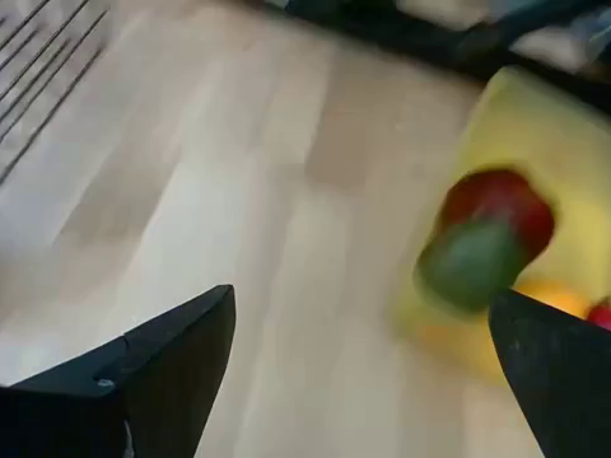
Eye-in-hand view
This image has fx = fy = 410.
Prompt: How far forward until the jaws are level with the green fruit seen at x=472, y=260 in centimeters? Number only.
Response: 10.8

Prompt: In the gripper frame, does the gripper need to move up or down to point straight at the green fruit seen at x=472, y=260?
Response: down

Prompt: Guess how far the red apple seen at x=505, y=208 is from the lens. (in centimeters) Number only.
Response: 25.0

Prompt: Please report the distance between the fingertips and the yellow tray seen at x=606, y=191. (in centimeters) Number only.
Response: 38.2

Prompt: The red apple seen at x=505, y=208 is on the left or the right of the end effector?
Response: right

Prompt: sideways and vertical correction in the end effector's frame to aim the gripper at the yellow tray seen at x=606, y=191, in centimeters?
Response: right 25.3, down 4.0

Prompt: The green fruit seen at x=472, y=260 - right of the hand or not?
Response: yes

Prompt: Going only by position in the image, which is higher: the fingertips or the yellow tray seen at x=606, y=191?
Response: the yellow tray seen at x=606, y=191

